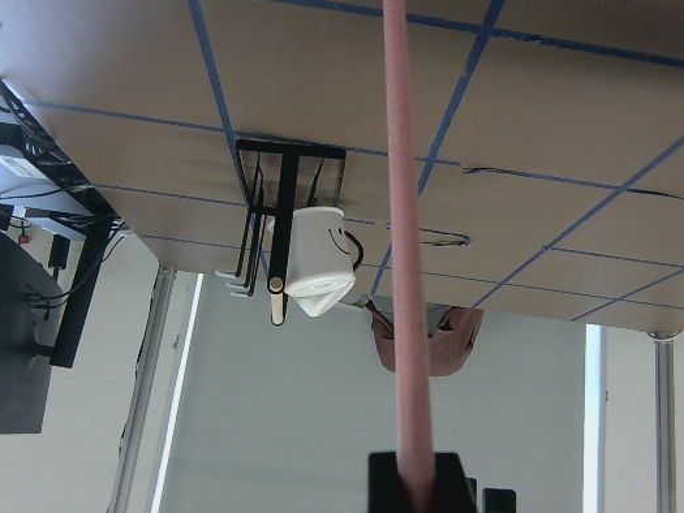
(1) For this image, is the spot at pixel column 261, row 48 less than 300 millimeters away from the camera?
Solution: No
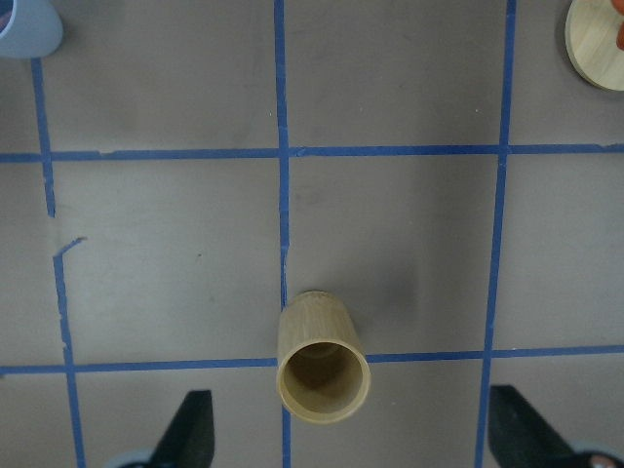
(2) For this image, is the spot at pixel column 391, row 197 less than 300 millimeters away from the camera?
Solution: No
